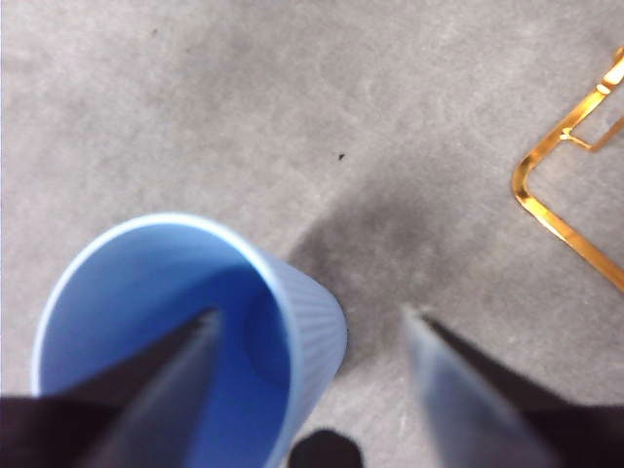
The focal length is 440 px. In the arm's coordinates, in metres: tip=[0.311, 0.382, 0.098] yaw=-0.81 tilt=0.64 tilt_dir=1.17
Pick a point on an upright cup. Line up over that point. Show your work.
Upright cup: pixel (251, 331)
Going straight down, the gripper lands at: (319, 317)
Gap right in the picture ≈ -0.059 m
Gap up in the picture ≈ -0.006 m
Picture right, in the arm's axes = (cos(yaw), sin(yaw)) = (cos(-0.81), sin(-0.81)) = (0.689, -0.724)
Picture up, in the arm's axes = (-sin(yaw), cos(yaw)) = (0.724, 0.689)
Move = gap right * picture right + gap up * picture up = -0.059 * (0.689, -0.724) + (-0.006) * (0.724, 0.689) = (-0.045, 0.039) m
Target = tip + move = (0.311, 0.382) + (-0.045, 0.039) = (0.266, 0.421) m
Distance to move = sqrt((-0.045)^2 + 0.039^2) = 0.060 m
Lined up to begin with (within 0.02 m)? 0.060 >= 0.02, so no
